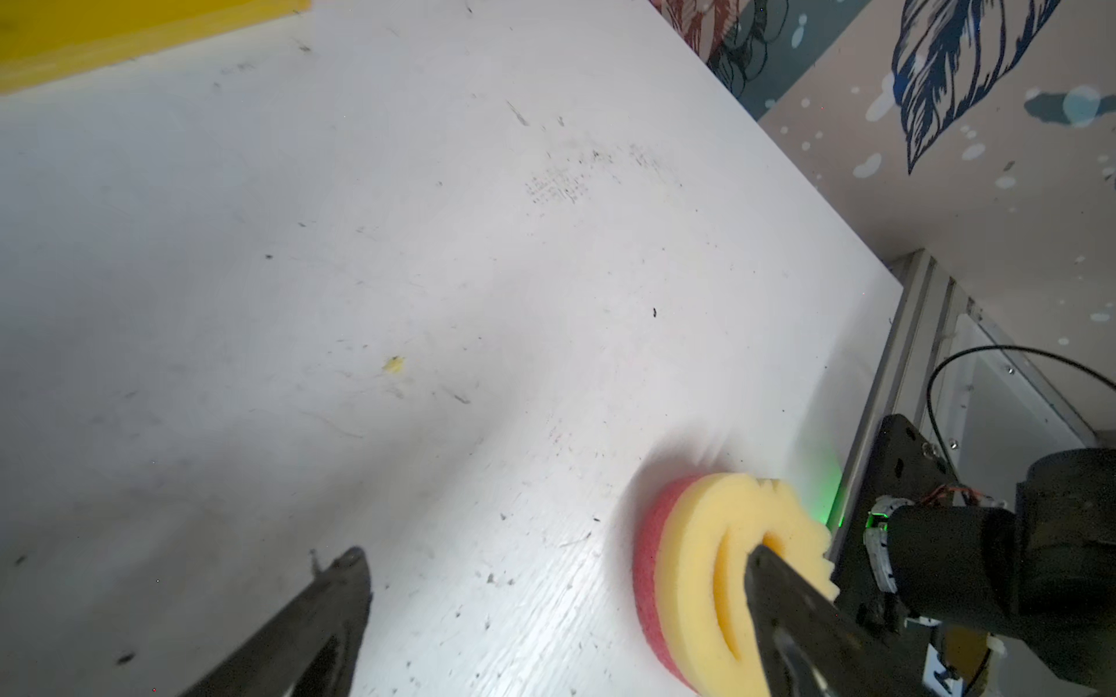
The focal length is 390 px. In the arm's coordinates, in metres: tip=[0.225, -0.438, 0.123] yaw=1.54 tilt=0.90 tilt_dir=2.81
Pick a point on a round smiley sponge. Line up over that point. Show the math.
Round smiley sponge: pixel (715, 514)
Where the gripper would land: (472, 539)
Error right in the image ≈ 0.111 m
Error up in the image ≈ 0.009 m
Image right, in the arm's axes = (cos(yaw), sin(yaw)) = (cos(1.54), sin(1.54)) = (0.031, 1.000)
Image up, in the arm's axes = (-sin(yaw), cos(yaw)) = (-1.000, 0.031)
Move = error right * image right + error up * image up = 0.111 * (0.031, 1.000) + 0.009 * (-1.000, 0.031) = (-0.006, 0.111) m
Goal = tip + move = (0.225, -0.438) + (-0.006, 0.111) = (0.219, -0.327) m
Length of the move = sqrt((-0.006)^2 + 0.111^2) = 0.111 m
Already lined up (within 0.02 m)? 0.111 >= 0.02, so no
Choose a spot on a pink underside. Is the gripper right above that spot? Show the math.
Pink underside: pixel (648, 538)
Where the gripper would land: (472, 539)
Error right in the image ≈ 0.089 m
Error up in the image ≈ -0.001 m
Image right, in the arm's axes = (cos(yaw), sin(yaw)) = (cos(1.54), sin(1.54)) = (0.031, 1.000)
Image up, in the arm's axes = (-sin(yaw), cos(yaw)) = (-1.000, 0.031)
Move = error right * image right + error up * image up = 0.089 * (0.031, 1.000) + (-0.001) * (-1.000, 0.031) = (0.004, 0.089) m
Goal = tip + move = (0.225, -0.438) + (0.004, 0.089) = (0.229, -0.349) m
Length of the move = sqrt(0.004^2 + 0.089^2) = 0.089 m
Lined up (within 0.02 m)? 0.089 >= 0.02, so no
